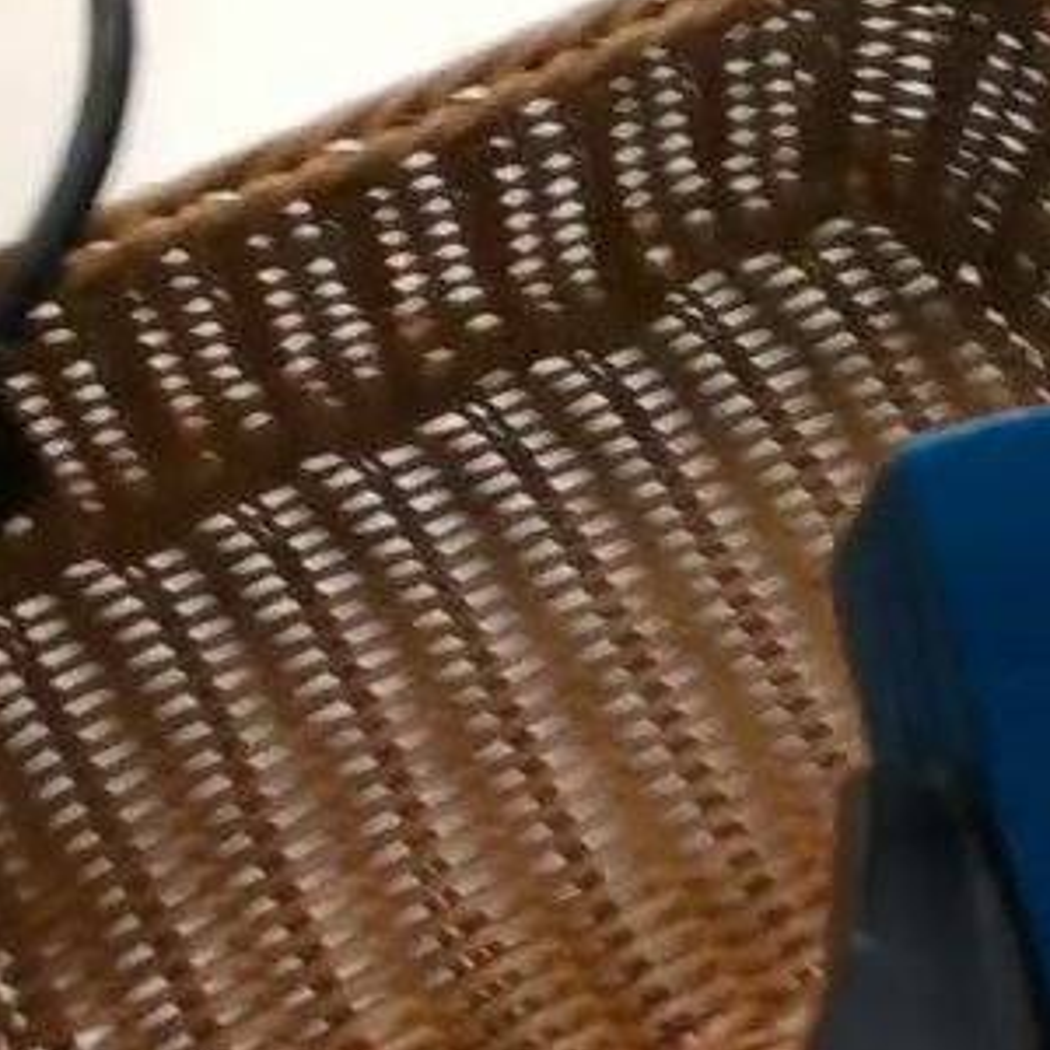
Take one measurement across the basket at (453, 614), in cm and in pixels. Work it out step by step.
Actual size ≈ 21.2 cm
Edges: (147, 198), (782, 1039)
Size in pixels = √((782 − 147)² + (1039 − 198)²) = 1054 px
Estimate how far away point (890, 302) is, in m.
0.532
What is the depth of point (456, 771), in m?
0.456
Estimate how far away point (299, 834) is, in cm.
44.8
